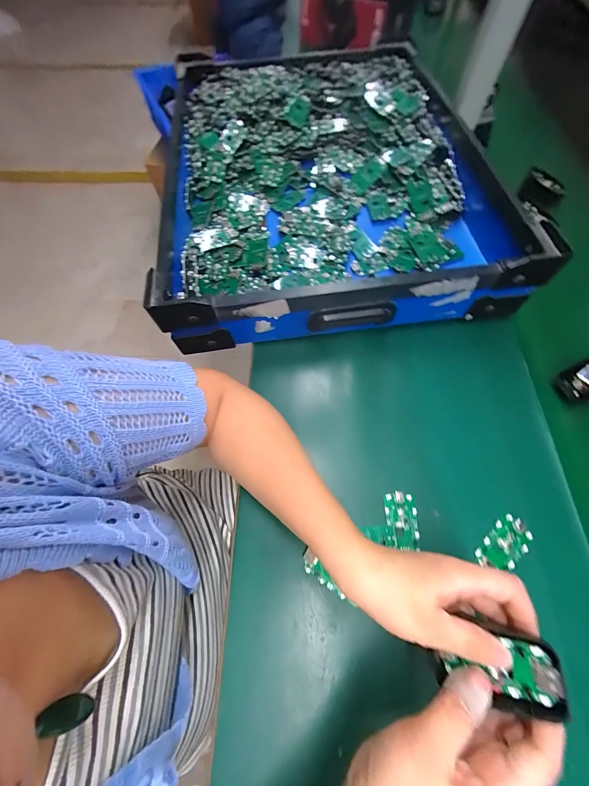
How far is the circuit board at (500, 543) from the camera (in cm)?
29.5
